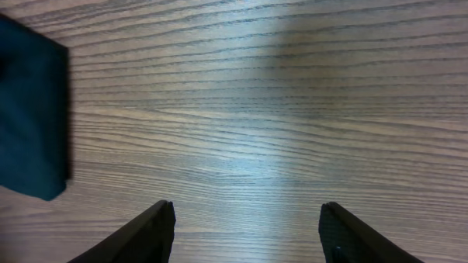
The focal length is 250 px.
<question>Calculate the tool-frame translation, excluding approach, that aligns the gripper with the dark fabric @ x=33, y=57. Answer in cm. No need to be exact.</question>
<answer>21 cm to the left, 3 cm up</answer>
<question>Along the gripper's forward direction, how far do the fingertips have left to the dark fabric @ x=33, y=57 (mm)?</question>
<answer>172 mm</answer>
